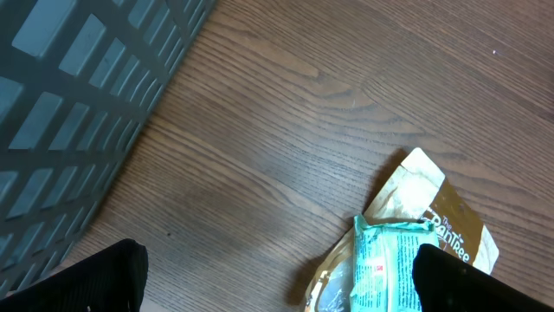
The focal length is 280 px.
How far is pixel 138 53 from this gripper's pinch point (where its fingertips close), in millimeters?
156

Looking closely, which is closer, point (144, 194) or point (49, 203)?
point (49, 203)

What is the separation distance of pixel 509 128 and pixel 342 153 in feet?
0.638

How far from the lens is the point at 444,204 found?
0.880 feet

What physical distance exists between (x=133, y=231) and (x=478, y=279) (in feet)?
0.929

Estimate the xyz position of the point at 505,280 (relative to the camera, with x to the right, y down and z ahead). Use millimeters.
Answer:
(250, 136, 306)

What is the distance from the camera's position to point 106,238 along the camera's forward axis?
271mm

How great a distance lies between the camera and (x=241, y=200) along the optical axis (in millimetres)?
283

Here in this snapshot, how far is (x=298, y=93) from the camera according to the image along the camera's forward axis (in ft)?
0.954

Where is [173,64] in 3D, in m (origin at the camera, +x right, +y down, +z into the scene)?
(-0.092, -0.081, 0.246)

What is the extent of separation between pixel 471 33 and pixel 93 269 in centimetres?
39.2

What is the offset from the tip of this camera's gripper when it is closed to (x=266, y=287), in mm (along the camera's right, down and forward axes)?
(-12, 98, 188)

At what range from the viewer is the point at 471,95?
1.011ft

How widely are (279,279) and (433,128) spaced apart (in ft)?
0.749

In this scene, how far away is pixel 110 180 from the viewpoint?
0.840 feet

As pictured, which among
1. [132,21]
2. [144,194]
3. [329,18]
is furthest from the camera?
[329,18]

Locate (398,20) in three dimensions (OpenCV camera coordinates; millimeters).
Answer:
(131, -148, 303)

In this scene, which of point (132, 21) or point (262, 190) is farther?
point (262, 190)

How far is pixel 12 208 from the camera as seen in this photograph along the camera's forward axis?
0.140m

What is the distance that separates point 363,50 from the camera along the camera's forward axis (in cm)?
29.9

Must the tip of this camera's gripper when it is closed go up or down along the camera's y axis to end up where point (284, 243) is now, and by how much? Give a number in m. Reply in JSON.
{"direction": "down", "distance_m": 0.054}

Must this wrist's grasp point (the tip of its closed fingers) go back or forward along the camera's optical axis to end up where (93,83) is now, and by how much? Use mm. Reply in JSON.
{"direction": "forward", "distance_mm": 55}

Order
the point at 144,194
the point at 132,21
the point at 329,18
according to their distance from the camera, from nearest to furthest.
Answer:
the point at 132,21
the point at 144,194
the point at 329,18

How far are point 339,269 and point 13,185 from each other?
0.806 feet

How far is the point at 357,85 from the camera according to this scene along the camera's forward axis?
11.69 inches

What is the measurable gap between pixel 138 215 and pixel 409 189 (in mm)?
262
